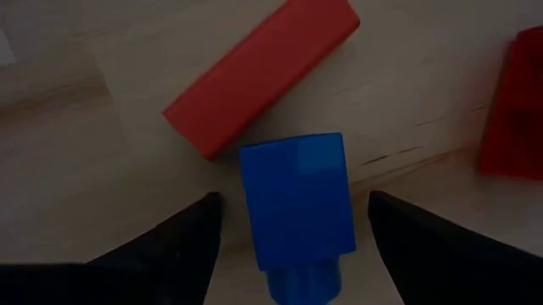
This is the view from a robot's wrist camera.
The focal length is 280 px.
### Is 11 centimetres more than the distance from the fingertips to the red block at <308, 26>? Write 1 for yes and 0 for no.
1

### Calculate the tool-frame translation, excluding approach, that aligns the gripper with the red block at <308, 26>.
right 0.1 inches; up 2.6 inches

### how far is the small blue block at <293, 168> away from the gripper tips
1.3 inches

